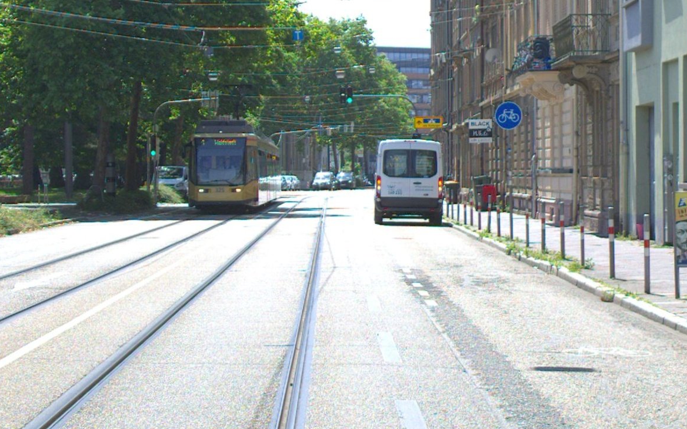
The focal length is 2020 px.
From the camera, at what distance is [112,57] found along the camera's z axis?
7030cm

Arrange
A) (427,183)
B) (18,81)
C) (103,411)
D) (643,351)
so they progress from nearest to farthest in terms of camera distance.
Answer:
(103,411), (643,351), (427,183), (18,81)

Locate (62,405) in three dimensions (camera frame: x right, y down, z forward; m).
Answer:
(-1.83, 1.24, 13.14)

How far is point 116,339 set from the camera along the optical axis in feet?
60.0

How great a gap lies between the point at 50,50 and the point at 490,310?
49408 mm

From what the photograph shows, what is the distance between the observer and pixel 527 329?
19722 mm

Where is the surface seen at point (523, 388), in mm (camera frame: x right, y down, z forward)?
(1296, 1252, 14547)

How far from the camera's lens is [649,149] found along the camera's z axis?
141 feet

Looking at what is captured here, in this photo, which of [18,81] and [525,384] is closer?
[525,384]

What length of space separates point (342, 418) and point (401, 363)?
11.8 ft

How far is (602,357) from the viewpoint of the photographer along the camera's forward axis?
674 inches

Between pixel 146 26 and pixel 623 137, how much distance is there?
28932 mm

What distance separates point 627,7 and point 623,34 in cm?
194

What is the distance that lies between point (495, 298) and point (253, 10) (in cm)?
5348

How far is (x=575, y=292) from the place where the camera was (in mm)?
26405

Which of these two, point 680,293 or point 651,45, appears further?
point 651,45

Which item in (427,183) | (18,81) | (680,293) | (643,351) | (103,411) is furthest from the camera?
(18,81)

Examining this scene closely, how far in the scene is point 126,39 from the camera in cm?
7163

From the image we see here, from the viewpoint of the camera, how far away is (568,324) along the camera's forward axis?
2076 cm

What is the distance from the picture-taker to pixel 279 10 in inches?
3093

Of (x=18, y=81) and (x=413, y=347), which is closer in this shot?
(x=413, y=347)

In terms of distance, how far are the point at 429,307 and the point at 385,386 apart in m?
8.99

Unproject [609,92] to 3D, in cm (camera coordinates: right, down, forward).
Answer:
(651, -296, 4923)
